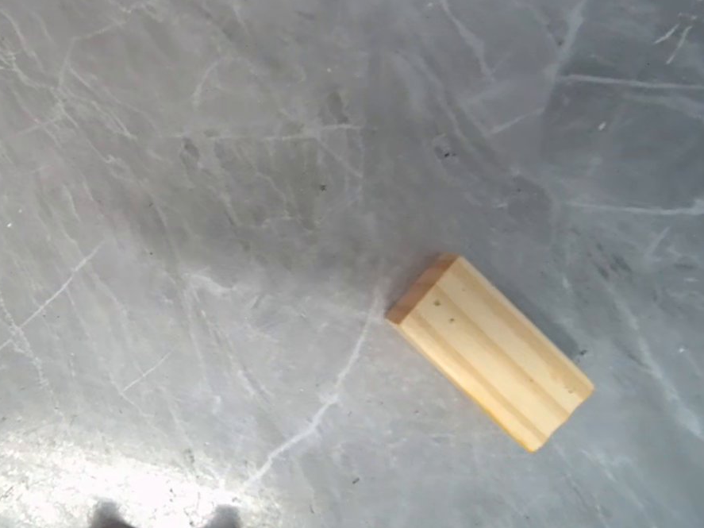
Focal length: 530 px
How far does pixel (438,170) lie from the point of view of this shot?
(A) 36.0 centimetres
(B) 19.8 centimetres
(B) 19.8 centimetres
distance from camera to pixel (144,298)?
(A) 17.4 centimetres
(B) 11.3 centimetres
(C) 7.3 centimetres
(A) 17.4 centimetres
Kindly provide the distance between pixel (438,170) and pixel (146,450).
(A) 31.8 centimetres
(B) 20.8 centimetres
(C) 48.7 centimetres
(D) 13.6 centimetres
(D) 13.6 centimetres
How far away from the viewer does pixel (215,55) sit?
(A) 17.5 centimetres
(B) 72.4 centimetres
(C) 35.6 centimetres
(A) 17.5 centimetres
Give the 3D distance separating pixel (390,260) and pixel (679,522).
(A) 112.0 centimetres
(B) 27.3 centimetres
(C) 13.5 centimetres
(D) 55.3 centimetres
(C) 13.5 centimetres
From the camera, how far is pixel (390,260)?
(A) 66.3 centimetres
(B) 19.6 centimetres
(C) 122.0 centimetres
(D) 36.0 centimetres
(B) 19.6 centimetres
